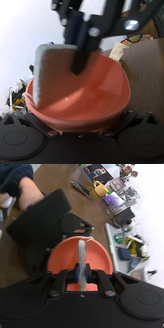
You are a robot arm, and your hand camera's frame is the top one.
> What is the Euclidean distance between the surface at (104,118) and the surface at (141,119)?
Approximately 0.041 meters.
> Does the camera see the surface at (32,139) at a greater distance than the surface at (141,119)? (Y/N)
N.
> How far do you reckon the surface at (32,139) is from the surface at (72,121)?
Approximately 0.036 meters.
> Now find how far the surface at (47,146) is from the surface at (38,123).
Approximately 0.031 meters.
